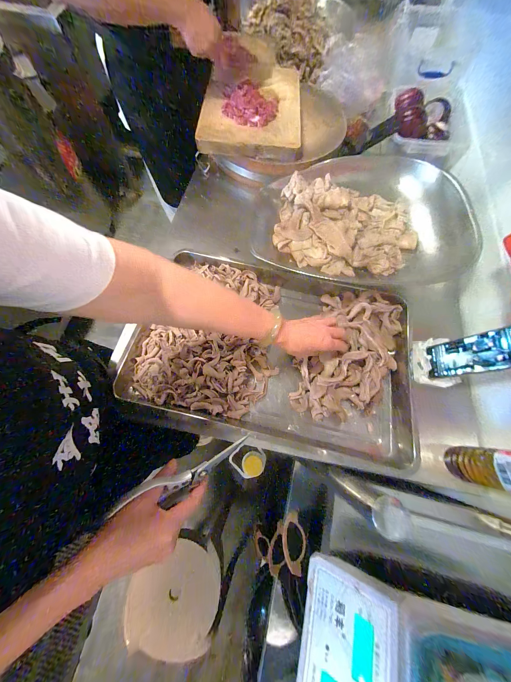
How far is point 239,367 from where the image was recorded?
450 mm

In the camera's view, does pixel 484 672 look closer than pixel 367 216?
Yes

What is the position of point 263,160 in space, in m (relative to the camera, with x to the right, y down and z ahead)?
(0.022, -0.524, 0.649)

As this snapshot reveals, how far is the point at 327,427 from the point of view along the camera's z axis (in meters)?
0.46

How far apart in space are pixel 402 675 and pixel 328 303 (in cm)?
54.9

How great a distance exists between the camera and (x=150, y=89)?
748mm

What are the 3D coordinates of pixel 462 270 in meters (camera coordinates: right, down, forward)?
(0.500, -0.171, 0.543)

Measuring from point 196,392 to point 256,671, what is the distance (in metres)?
0.79

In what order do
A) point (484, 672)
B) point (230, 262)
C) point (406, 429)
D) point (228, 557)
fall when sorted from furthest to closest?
point (228, 557) → point (230, 262) → point (406, 429) → point (484, 672)

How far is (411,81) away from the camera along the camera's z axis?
75.6cm

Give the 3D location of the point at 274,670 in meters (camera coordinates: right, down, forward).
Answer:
(0.046, 0.838, 0.569)

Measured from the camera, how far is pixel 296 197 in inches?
25.10

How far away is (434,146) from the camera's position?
0.67 metres

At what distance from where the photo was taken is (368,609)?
271mm

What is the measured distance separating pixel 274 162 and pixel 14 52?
57.21 inches

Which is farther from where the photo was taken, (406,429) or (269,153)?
(269,153)

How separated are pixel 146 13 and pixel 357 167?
0.62m

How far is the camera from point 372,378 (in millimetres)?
462

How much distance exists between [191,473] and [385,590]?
0.922 ft

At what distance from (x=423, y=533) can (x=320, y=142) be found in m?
1.03

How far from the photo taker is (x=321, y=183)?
65.8 cm

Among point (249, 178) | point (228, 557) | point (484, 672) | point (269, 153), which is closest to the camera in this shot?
point (484, 672)
